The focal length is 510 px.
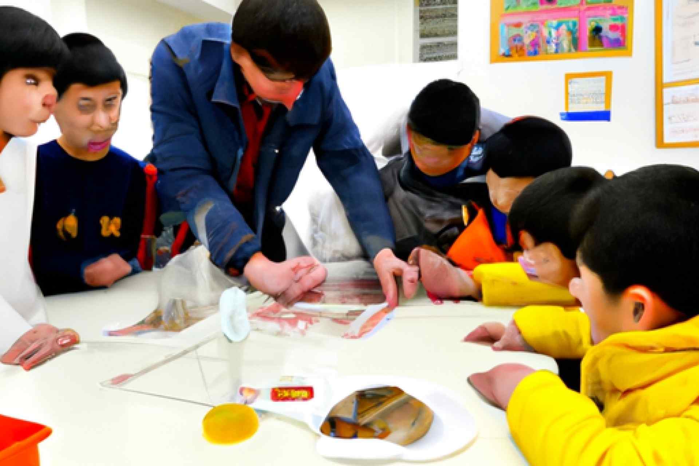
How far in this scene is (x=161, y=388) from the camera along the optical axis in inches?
20.5

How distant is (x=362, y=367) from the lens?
572 mm

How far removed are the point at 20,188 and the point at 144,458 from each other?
18.2 inches

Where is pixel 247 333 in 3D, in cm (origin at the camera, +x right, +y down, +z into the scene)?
(-11, 11, 56)

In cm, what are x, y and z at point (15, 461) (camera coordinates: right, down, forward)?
(-22, 15, 34)

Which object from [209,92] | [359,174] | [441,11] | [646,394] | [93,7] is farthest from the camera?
[441,11]

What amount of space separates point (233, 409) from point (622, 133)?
1.23 m

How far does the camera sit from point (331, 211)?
1024mm

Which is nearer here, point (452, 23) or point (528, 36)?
point (528, 36)

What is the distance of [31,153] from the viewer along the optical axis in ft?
2.34

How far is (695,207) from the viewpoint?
1.09 ft

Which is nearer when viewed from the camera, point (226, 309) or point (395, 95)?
point (226, 309)

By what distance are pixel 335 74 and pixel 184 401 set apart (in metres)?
0.66

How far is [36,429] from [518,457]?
0.36m

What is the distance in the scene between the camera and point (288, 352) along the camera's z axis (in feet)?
1.99

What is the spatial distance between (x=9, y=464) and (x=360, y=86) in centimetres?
119

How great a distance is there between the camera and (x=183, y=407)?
0.49 m

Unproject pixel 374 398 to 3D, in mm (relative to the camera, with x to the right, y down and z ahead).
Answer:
(23, 151, 470)

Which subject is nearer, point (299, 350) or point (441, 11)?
point (299, 350)

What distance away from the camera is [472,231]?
0.86 metres

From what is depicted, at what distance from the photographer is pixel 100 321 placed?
753 mm

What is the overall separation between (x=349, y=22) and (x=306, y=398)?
63.6 inches

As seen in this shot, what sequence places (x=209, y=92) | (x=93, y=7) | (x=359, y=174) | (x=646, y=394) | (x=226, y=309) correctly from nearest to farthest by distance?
1. (x=646, y=394)
2. (x=226, y=309)
3. (x=209, y=92)
4. (x=359, y=174)
5. (x=93, y=7)
